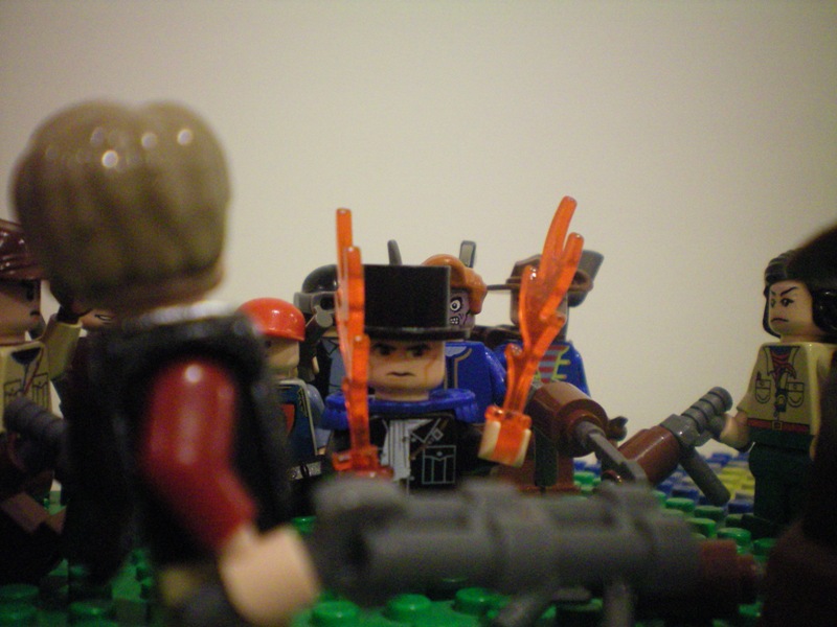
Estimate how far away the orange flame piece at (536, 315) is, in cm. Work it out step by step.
Edge pixels: (571, 197), (498, 464)
Actual size ≈ 3.1 cm
Size in pixels = √((571 − 498)² + (464 − 197)²) = 277 px
Focal length ≈ 920 px
Distance = focal length × actual size / size in pixels = 920 × 3.1 / 277 = 10.3 cm
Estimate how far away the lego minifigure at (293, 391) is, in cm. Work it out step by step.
Edge pixels: (249, 300), (307, 513)
Actual size ≈ 3.6 cm
Size in pixels = √((307 − 249)² + (513 − 300)²) = 221 px
Distance = focal length × actual size / size in pixels = 920 × 3.6 / 221 = 15.0 cm
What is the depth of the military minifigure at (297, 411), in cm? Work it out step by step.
Edge pixels: (252, 299), (309, 513)
Actual size ≈ 3.6 cm
Size in pixels = √((309 − 252)² + (513 − 299)²) = 221 px
Distance = focal length × actual size / size in pixels = 920 × 3.6 / 221 = 15.0 cm
